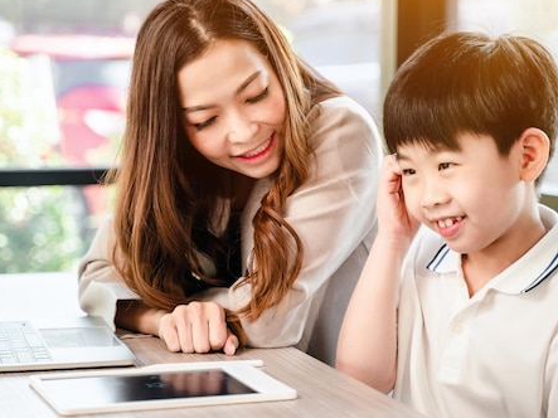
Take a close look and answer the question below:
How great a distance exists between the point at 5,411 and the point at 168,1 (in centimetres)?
79

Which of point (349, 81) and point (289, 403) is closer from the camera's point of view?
point (289, 403)

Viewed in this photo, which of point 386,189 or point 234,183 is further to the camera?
point 234,183

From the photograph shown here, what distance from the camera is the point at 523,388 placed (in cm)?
145

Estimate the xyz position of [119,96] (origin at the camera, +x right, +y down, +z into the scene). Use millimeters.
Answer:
(-503, -355, 3470)

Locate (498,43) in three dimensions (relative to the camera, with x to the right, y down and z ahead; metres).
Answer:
(0.30, -0.23, 1.54)

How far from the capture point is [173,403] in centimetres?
132

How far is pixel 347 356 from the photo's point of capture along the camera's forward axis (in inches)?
65.5

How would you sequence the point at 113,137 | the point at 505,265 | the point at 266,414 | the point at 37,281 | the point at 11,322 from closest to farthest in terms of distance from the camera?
the point at 266,414 → the point at 505,265 → the point at 11,322 → the point at 37,281 → the point at 113,137

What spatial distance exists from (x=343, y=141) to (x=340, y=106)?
73mm

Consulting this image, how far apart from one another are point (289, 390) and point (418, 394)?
286mm

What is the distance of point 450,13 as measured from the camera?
10.9ft

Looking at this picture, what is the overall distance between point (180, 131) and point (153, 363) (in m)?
0.44

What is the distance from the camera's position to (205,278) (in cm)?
192

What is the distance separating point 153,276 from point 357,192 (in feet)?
1.23

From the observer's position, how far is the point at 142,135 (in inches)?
71.4

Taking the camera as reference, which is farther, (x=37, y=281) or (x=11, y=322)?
(x=37, y=281)

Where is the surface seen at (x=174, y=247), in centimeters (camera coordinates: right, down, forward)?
(-17, 6, 185)

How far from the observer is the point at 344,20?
3515mm

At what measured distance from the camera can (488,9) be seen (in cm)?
319

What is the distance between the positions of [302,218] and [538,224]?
0.38 metres

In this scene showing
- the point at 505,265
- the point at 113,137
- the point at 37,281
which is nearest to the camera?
the point at 505,265

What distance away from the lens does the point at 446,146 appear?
1473 millimetres
